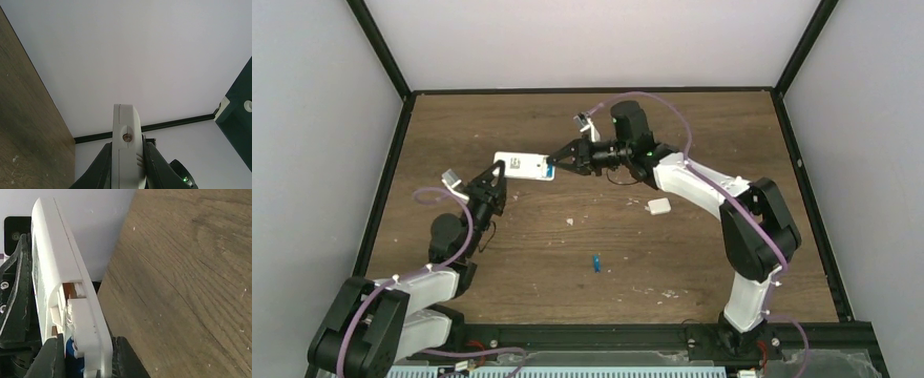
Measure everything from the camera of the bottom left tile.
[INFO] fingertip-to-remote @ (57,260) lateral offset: left by 18 millimeters
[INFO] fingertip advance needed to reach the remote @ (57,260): 28 millimeters
